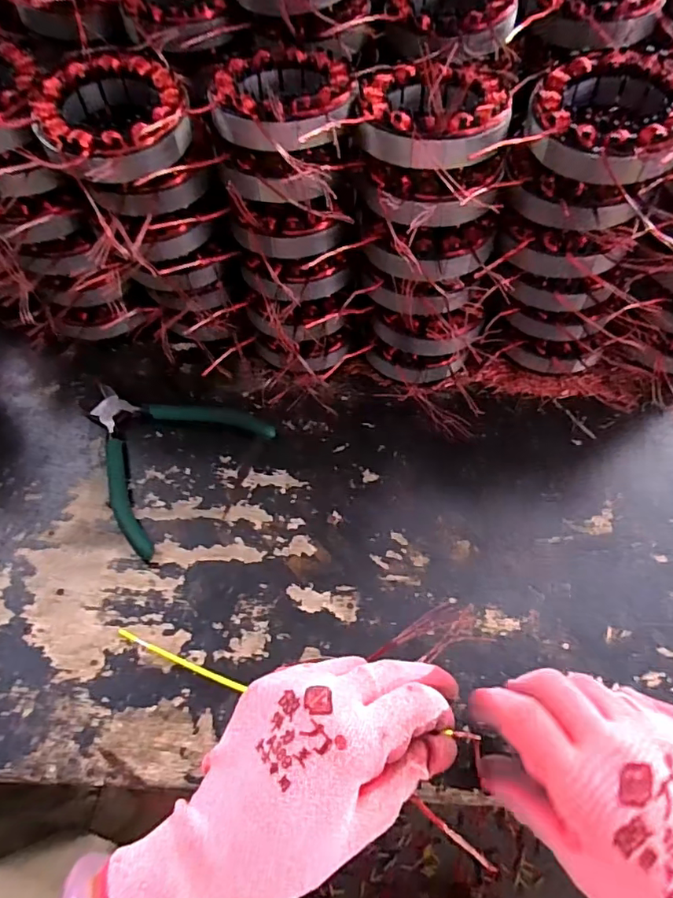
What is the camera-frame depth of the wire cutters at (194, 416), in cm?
40.0
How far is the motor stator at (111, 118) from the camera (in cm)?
31.2
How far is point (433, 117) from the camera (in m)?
0.293
